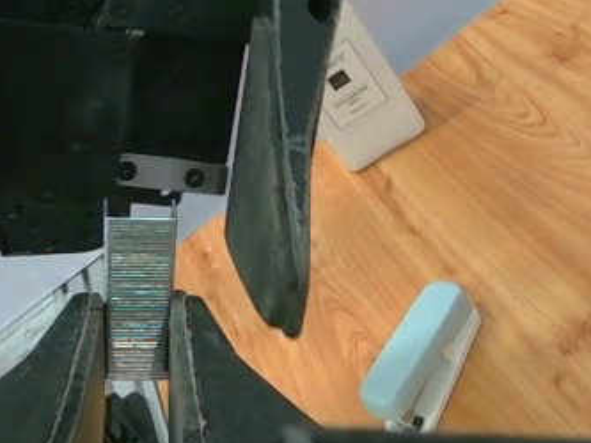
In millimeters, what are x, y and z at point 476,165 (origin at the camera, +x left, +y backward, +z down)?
(-135, -630, -43)

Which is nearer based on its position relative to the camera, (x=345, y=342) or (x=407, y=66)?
(x=345, y=342)

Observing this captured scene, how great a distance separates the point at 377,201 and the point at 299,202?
1.678 ft

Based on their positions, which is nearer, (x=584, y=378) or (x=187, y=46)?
(x=187, y=46)

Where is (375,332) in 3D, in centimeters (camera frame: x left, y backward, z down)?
(-5.5, -58.0, 8.1)

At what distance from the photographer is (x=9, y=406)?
8.4 cm

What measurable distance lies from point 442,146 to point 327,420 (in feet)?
0.820

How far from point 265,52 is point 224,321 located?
0.507m

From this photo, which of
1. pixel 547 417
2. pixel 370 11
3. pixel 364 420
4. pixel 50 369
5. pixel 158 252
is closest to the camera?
pixel 50 369

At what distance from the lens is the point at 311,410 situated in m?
0.563

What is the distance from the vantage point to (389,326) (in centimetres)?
57.7

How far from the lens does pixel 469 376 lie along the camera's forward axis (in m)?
0.522

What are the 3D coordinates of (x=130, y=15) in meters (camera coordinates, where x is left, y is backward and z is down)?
(0.043, -0.193, -0.054)

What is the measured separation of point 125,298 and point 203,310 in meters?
0.015

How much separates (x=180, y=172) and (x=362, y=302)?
0.403 metres

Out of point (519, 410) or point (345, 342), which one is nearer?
point (519, 410)

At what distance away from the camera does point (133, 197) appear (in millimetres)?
211

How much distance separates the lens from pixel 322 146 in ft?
2.428

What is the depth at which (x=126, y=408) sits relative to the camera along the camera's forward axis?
639 millimetres

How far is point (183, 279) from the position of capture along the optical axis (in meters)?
0.724

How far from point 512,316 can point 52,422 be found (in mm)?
483

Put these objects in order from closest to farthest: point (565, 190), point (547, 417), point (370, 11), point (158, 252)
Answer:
point (158, 252) → point (547, 417) → point (565, 190) → point (370, 11)

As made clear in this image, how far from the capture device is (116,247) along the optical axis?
133 mm
